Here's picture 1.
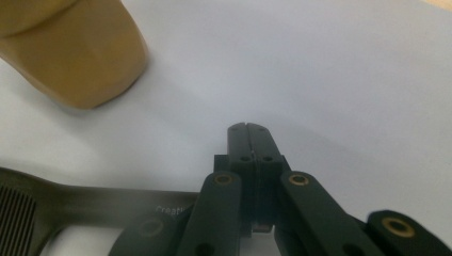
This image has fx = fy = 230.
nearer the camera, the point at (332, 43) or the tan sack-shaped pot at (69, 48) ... tan sack-shaped pot at (69, 48)
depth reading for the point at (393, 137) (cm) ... 12.7
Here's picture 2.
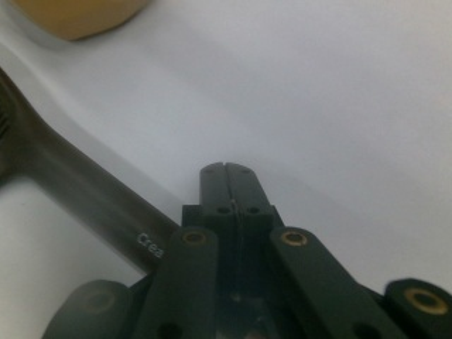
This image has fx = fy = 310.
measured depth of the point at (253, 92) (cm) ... 13.0
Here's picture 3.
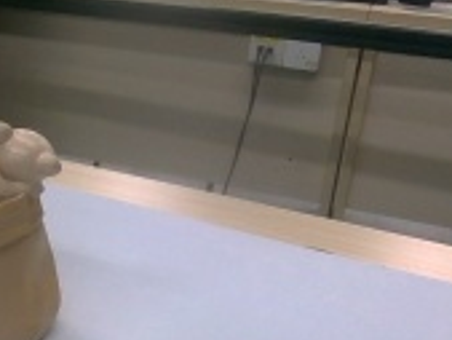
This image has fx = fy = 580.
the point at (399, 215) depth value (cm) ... 152.1
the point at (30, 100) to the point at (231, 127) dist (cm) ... 66.2
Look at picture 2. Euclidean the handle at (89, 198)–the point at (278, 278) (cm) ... 5.5
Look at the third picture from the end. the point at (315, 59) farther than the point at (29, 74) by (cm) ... 4.2
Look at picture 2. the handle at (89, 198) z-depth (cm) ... 8.4
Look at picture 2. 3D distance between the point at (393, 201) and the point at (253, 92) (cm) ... 6.8
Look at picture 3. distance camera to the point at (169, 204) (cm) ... 49.6
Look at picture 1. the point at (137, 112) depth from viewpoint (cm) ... 14.2
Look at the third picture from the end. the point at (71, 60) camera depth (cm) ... 10.9
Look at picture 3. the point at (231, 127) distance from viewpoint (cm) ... 157.9
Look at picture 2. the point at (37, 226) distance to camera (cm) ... 10.7
